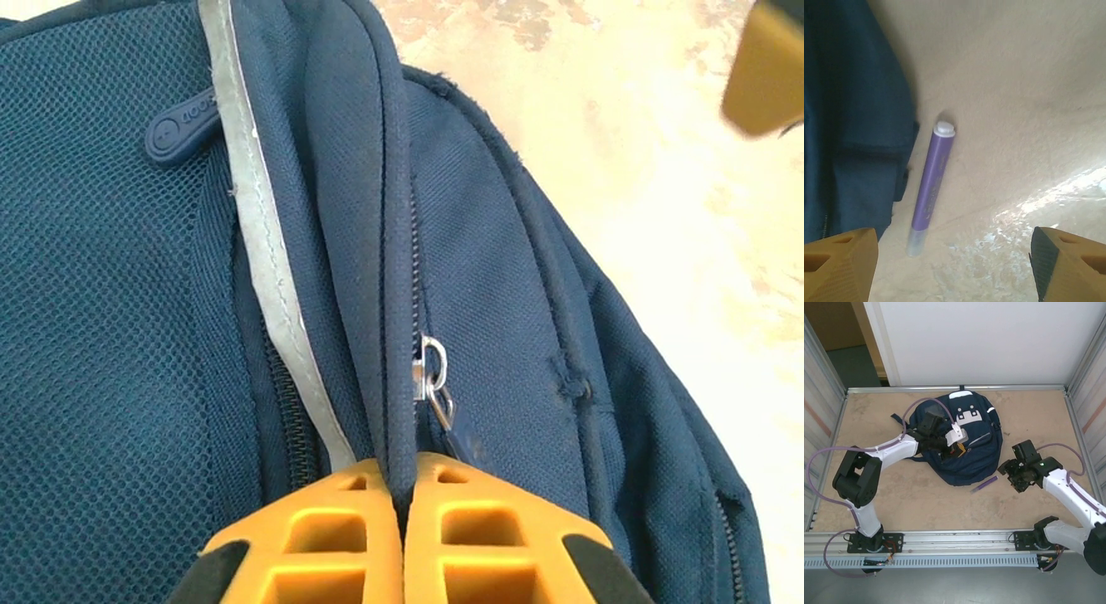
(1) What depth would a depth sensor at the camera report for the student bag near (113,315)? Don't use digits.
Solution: Twelve centimetres
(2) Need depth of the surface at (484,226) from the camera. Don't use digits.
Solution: Fourteen centimetres
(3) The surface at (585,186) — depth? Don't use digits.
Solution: Twenty-seven centimetres
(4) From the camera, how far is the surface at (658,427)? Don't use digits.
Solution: Fifteen centimetres
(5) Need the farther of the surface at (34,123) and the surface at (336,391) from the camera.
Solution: The surface at (34,123)
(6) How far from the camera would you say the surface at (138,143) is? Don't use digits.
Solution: Thirteen centimetres
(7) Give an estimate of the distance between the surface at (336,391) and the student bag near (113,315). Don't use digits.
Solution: Seven centimetres
